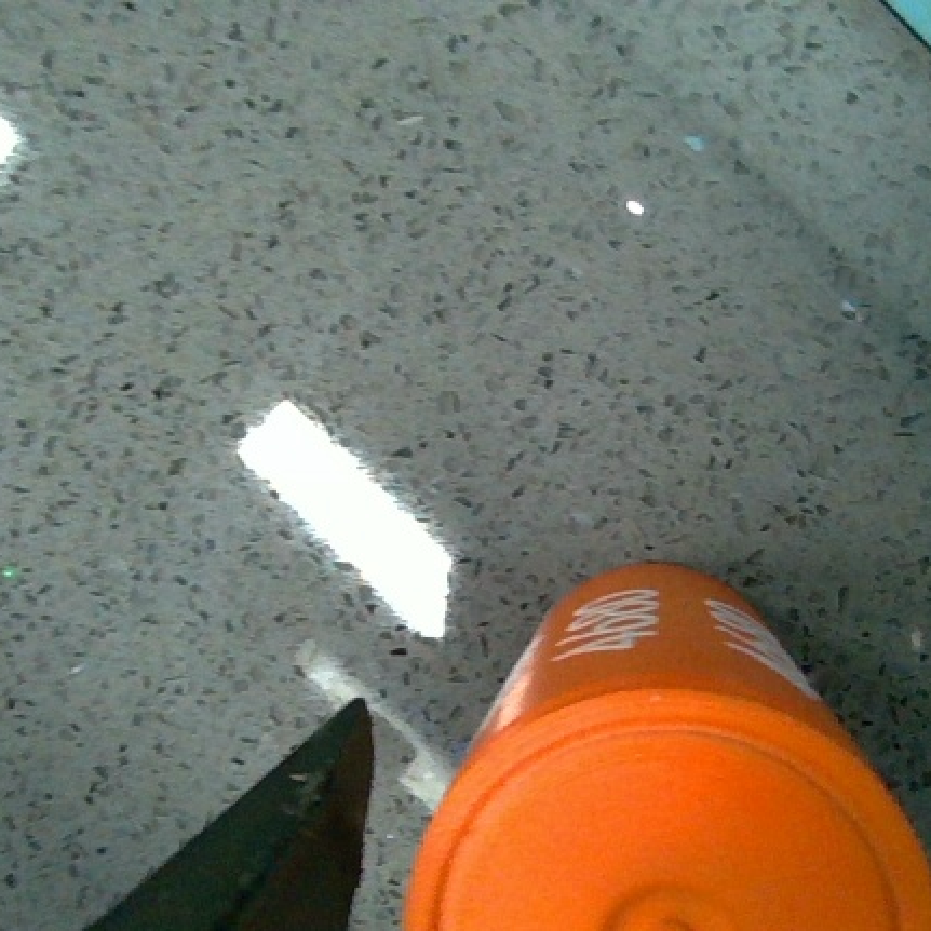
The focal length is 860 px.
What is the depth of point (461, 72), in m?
0.142
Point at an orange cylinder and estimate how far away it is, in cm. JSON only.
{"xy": [670, 865], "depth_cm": 6.9}
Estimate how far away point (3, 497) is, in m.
0.154
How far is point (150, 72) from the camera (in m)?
0.146
